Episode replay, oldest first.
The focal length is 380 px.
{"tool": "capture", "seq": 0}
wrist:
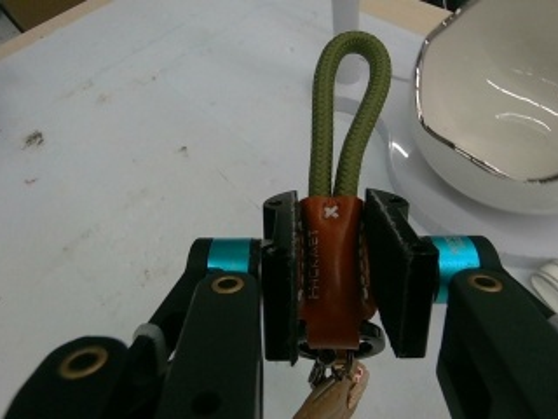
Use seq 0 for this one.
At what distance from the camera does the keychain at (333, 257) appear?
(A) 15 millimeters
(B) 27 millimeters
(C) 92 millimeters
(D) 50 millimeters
C
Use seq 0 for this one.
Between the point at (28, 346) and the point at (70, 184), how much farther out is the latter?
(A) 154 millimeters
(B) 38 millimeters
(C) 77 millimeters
C
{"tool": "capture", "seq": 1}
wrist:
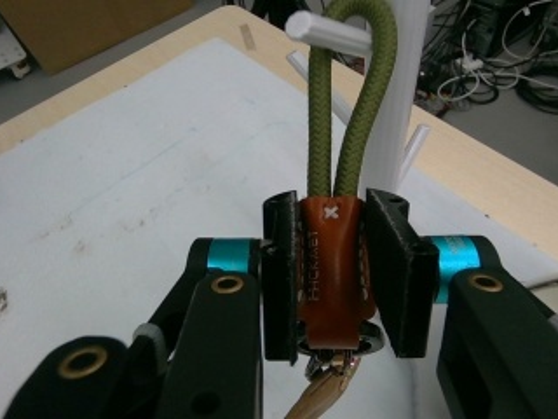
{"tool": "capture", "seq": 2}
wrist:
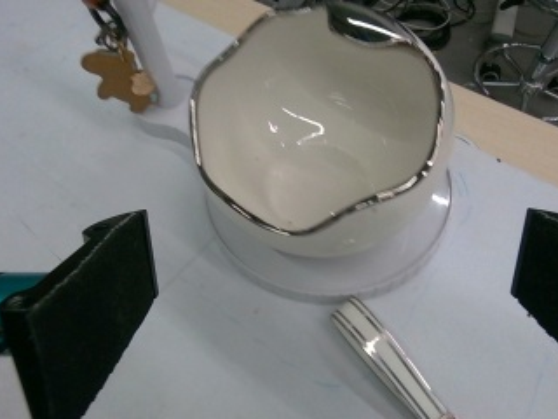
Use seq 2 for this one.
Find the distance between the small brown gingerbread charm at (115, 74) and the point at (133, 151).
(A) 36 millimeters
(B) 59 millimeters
B
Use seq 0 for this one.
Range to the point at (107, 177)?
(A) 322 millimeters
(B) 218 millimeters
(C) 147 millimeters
A
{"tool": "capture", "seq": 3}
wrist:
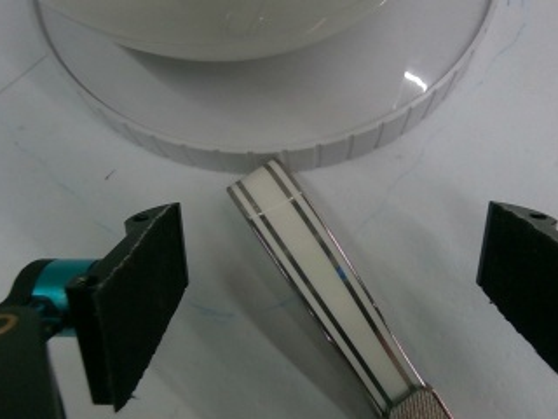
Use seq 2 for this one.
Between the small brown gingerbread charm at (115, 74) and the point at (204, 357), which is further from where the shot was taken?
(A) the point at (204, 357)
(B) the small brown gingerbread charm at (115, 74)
B
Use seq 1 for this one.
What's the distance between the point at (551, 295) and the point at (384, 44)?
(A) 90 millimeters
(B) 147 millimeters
B
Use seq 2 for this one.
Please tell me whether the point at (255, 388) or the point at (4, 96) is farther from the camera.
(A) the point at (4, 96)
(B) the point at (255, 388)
A
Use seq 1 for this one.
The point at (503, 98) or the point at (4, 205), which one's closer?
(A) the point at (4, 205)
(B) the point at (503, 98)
A
